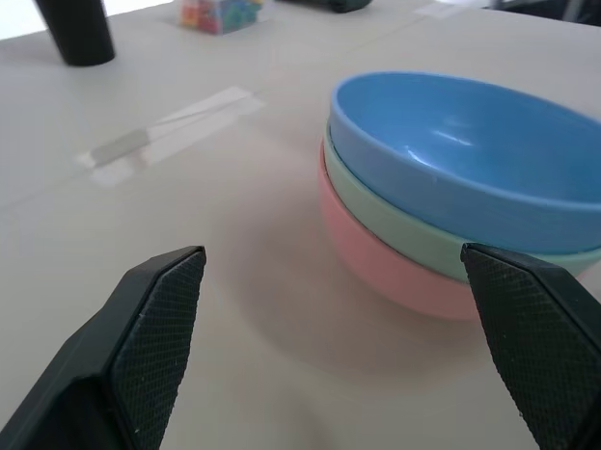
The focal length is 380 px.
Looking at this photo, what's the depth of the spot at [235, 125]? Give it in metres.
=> approximately 0.365 m
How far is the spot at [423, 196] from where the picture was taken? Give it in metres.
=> approximately 0.142 m
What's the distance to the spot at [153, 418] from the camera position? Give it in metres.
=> approximately 0.067 m
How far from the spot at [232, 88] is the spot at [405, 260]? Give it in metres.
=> approximately 0.344 m
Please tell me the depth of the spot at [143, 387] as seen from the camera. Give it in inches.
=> approximately 2.5 in
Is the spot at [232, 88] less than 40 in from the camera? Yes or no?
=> yes
